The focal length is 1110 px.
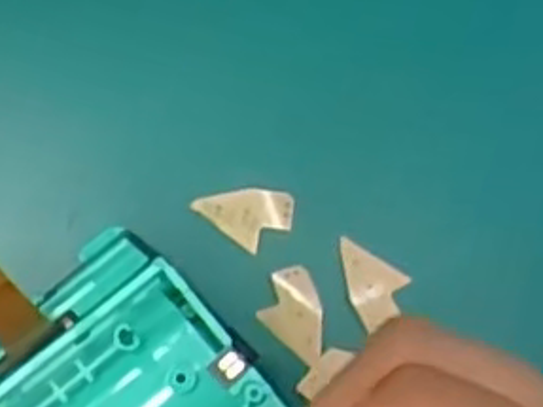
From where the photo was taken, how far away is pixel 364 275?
28.9cm

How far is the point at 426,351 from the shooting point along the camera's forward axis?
203mm

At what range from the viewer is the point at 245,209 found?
29.1 cm

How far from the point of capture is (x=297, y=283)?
286 mm

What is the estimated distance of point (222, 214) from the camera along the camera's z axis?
0.954 ft

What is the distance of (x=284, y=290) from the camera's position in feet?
0.937

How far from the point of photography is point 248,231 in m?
0.290

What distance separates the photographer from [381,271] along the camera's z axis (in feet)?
0.948
